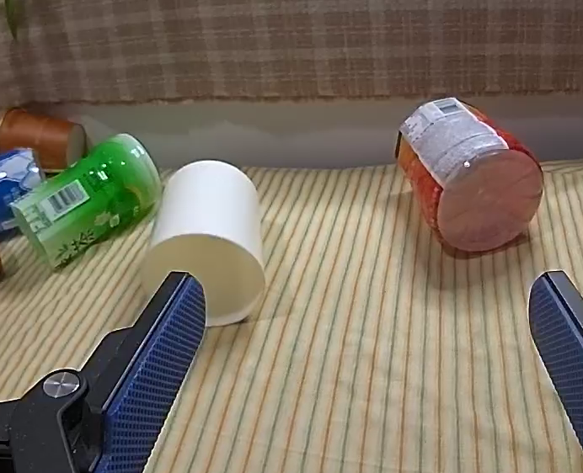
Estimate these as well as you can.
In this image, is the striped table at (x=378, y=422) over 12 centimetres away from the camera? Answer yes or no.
Yes

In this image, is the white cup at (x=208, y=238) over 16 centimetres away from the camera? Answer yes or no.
Yes

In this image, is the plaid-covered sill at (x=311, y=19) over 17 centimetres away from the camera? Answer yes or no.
Yes

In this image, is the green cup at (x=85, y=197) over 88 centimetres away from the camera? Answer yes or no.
No

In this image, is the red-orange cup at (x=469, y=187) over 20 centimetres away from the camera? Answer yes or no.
Yes

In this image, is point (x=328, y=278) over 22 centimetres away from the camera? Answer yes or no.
Yes

